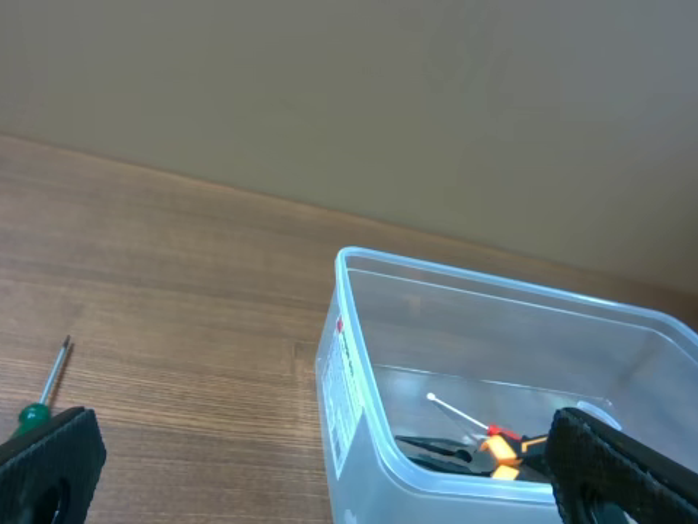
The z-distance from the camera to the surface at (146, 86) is twenty-one inches.
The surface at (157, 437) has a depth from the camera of eleven inches.
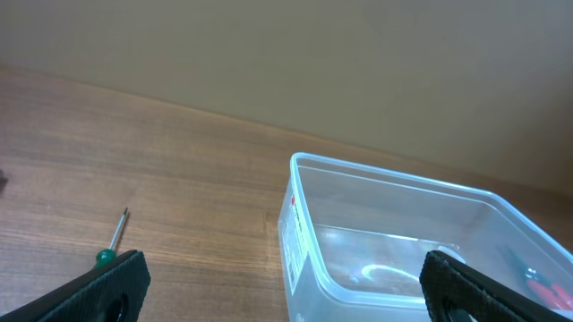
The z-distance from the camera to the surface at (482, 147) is twenty-eight inches.
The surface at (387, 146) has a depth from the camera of twenty-seven inches.
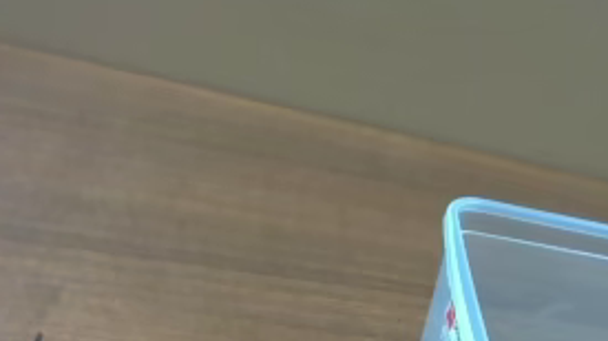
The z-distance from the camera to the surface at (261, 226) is eighteen inches.
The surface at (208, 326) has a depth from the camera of fourteen inches.
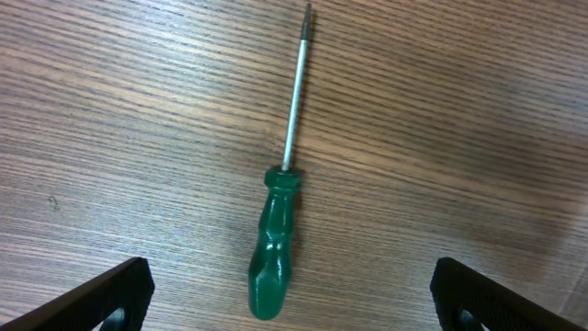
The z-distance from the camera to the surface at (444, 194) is five inches.
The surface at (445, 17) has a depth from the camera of five inches.
